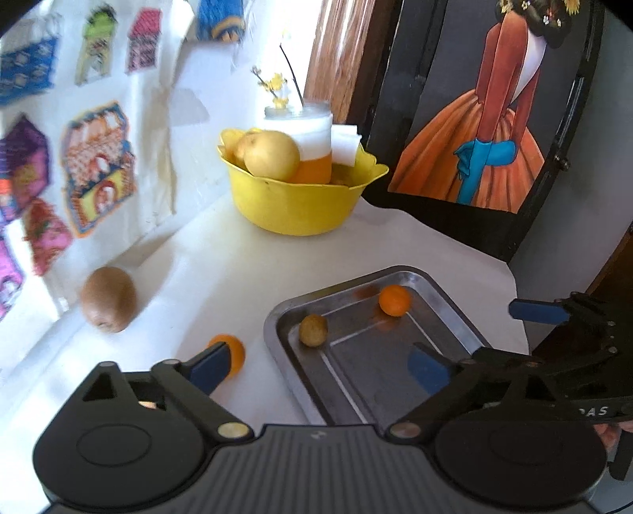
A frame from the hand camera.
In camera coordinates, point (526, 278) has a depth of 1149 millimeters.
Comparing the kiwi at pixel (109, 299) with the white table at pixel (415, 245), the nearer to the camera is the kiwi.
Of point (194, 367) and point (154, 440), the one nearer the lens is point (154, 440).
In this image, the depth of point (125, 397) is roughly 63 millimeters.
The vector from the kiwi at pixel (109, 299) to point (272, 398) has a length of 162 millimeters.
